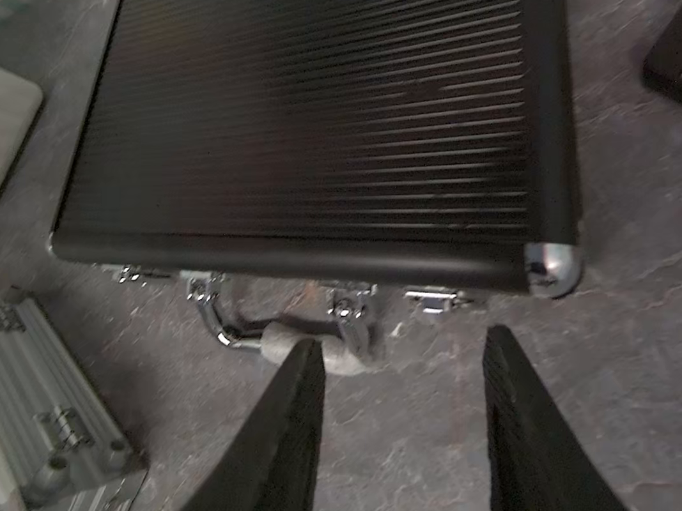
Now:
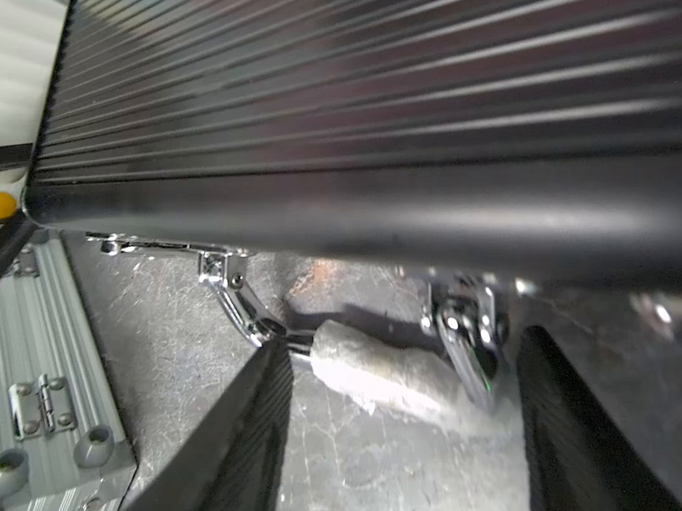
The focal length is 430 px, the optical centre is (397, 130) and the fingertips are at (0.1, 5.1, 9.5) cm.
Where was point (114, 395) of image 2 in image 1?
[116, 421]
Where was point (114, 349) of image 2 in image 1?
[111, 384]
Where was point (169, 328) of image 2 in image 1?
[175, 354]
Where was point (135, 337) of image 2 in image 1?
[137, 369]
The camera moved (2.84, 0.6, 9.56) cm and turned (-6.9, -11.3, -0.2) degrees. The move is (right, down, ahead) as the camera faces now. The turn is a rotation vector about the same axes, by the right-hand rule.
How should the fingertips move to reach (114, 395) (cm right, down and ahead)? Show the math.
In image 1: (116, 421)
Lens distortion: small
With the camera's turn undone = (116, 421) rotated by (6.9, 11.3, 0.2) degrees = (237, 327)
Disparity in x = 237 - 114 = 123 px
Pixels from centre = 237 - 397 = -160 px
Depth = (focal length * move right - pixels from centre * move ahead) / disparity = (430 * 2.84 - (-160) * 9.56) / 123 = (1221.2 - (-1529.6)) / 123 = 2750.8 / 123 = 22.4 cm
Right of the camera ≈ -14.8 cm
Down from the camera ≈ 13.0 cm
Offset = (right, down, depth) - fingertips = (-14.8, 13.0, 22.4) - (0.1, 5.1, 9.5) = (-14.9, 7.9, 12.9) cm
Between the fingers? no
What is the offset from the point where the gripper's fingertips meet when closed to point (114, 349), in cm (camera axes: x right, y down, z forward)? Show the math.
In image 1: (111, 384)
Lens distortion: small
With the camera's turn undone = (111, 384) rotated by (6.9, 11.3, 0.2) degrees = (232, 297)
Disparity in x = 232 - 114 = 118 px
Pixels from centre = 232 - 397 = -165 px
Depth = (focal length * move right - pixels from centre * move ahead) / disparity = (430 * 2.84 - (-165) * 9.56) / 118 = (1221.2 - (-1577.4)) / 118 = 2798.6 / 118 = 23.7 cm
Right of the camera ≈ -15.7 cm
Down from the camera ≈ 11.4 cm
Offset = (right, down, depth) - fingertips = (-15.7, 11.4, 23.7) - (0.1, 5.1, 9.5) = (-15.8, 6.3, 14.2) cm
Between the fingers? no
